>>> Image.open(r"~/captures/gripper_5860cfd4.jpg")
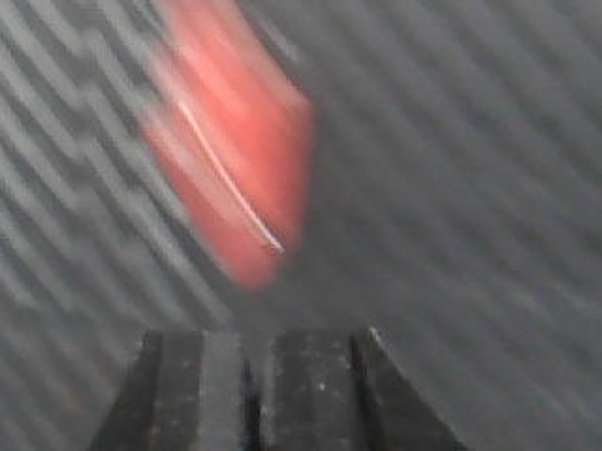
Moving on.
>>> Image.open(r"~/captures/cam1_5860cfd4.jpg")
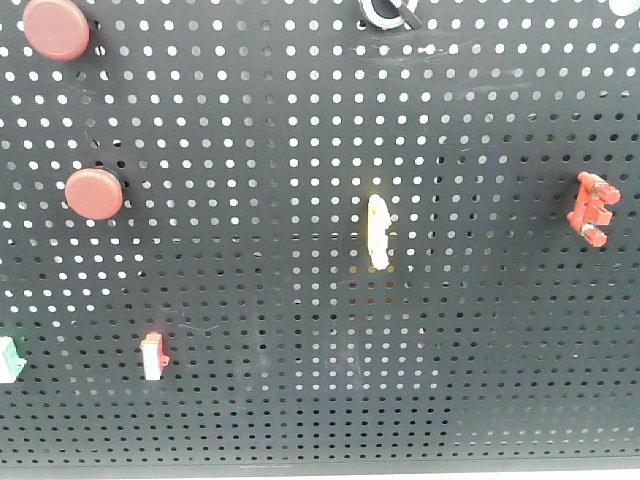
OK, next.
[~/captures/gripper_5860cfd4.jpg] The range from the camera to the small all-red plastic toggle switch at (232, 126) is 0.268 meters.
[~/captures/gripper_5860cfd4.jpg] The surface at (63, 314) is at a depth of 0.302 meters.
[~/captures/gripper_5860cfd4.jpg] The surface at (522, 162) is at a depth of 0.266 meters.
